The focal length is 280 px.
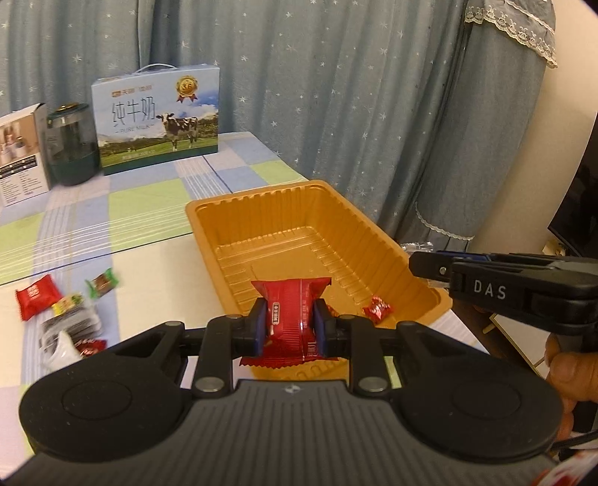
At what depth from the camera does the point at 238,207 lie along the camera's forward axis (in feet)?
1.22

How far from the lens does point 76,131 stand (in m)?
0.41

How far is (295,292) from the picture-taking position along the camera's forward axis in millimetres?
147

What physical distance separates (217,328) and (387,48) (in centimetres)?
117.0

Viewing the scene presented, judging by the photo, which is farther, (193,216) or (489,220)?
(489,220)

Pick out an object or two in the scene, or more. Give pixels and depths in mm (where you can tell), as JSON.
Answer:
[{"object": "red snack packet", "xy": [290, 299], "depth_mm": 144}, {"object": "white box", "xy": [21, 153]}, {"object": "dark green jar", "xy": [69, 146], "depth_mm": 416}, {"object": "milk carton box", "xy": [157, 120], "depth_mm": 501}, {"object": "orange tray", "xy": [284, 224], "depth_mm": 420}, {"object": "small red candy", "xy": [376, 308], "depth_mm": 301}]

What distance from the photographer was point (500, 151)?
907 millimetres

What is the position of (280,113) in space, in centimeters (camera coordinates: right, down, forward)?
(-3.9, -40.9, 85.9)

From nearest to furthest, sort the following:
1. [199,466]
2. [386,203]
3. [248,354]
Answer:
[199,466] < [248,354] < [386,203]

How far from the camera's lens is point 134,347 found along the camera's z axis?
0.07 m

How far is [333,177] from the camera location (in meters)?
1.24

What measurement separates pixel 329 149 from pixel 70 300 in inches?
42.79

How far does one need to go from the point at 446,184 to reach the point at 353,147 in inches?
18.13

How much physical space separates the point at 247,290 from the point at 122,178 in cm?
38.8

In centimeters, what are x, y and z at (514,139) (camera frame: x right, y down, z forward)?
(95.9, -42.2, 86.6)

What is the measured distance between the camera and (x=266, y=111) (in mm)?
839

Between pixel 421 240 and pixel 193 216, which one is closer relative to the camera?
pixel 193 216

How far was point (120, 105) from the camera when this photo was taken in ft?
1.43
